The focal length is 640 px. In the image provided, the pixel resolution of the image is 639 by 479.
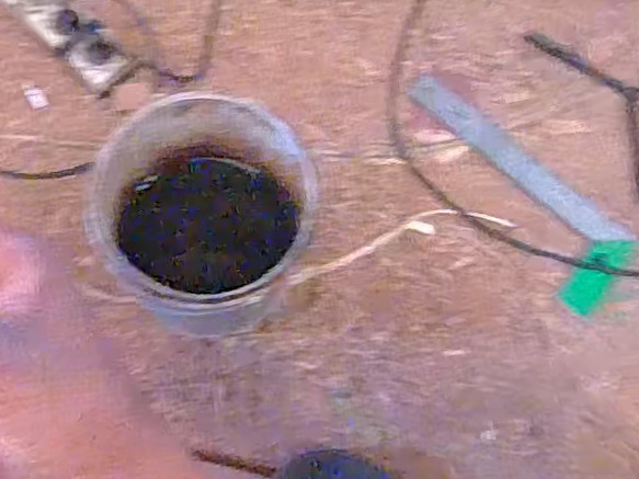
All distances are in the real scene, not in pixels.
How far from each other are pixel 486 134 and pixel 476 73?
0.08 metres

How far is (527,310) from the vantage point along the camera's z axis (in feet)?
2.39

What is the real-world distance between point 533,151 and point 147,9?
50.5 cm

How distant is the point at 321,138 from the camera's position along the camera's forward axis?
75.6cm

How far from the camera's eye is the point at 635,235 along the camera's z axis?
30.33 inches

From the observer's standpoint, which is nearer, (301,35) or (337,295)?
(337,295)

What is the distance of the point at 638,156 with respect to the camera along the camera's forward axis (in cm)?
80.2

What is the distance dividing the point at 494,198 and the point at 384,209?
0.14 m

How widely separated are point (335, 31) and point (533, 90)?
0.26 meters

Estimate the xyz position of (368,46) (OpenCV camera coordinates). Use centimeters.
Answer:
(6.2, -24.5, 80.1)

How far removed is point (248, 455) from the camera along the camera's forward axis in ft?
2.08

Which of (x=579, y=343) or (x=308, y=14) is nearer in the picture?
(x=579, y=343)

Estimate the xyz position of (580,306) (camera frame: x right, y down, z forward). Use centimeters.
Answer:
(28.0, 7.0, 73.8)

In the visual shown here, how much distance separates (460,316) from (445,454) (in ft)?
0.46

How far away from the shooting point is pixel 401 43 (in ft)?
2.65

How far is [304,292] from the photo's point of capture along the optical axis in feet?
2.22

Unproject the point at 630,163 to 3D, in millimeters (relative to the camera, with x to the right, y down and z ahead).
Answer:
(368, -93, 801)

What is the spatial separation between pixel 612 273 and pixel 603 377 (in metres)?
0.12

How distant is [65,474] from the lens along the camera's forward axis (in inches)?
8.05

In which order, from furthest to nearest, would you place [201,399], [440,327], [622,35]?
[622,35] > [440,327] > [201,399]

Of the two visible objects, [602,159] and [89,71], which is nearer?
[89,71]

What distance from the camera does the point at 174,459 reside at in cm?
62.2

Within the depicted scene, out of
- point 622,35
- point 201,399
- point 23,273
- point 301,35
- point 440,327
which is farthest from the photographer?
point 622,35
